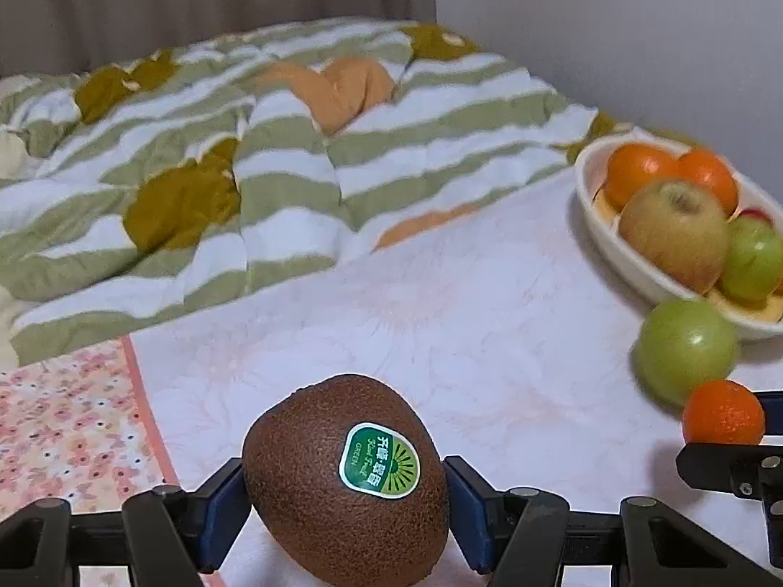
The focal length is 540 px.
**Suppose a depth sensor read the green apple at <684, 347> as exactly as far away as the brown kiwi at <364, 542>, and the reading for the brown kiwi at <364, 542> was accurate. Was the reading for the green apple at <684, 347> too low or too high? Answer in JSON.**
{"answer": "too low"}

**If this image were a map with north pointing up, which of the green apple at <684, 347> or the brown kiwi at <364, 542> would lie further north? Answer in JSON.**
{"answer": "the green apple"}

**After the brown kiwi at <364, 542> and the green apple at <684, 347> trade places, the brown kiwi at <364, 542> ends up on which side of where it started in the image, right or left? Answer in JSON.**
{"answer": "right"}

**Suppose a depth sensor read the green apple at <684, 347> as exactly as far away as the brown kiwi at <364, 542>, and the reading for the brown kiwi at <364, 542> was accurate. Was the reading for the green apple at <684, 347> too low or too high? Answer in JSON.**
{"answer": "too low"}

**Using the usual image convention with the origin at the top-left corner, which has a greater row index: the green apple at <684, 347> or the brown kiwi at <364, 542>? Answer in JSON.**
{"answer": "the brown kiwi"}

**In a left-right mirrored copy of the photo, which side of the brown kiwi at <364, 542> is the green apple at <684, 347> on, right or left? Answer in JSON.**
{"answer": "left"}

